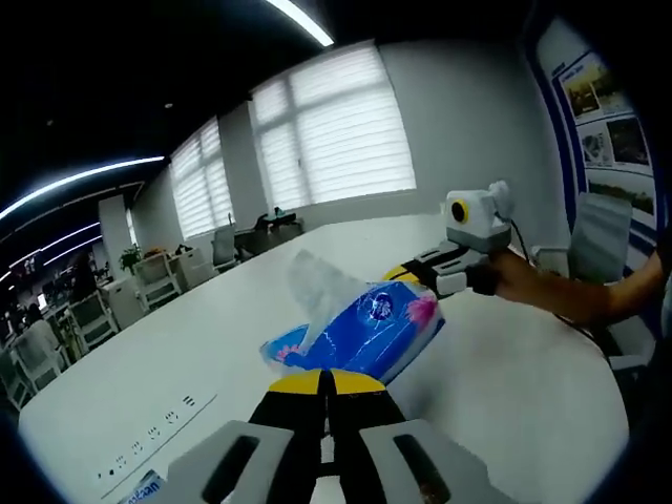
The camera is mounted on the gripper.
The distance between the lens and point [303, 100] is 193 centimetres.
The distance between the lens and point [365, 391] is 8 centimetres.
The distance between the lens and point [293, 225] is 222 centimetres.
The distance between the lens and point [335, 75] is 170 centimetres.
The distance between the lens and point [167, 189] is 334 centimetres.
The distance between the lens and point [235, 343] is 39 centimetres.
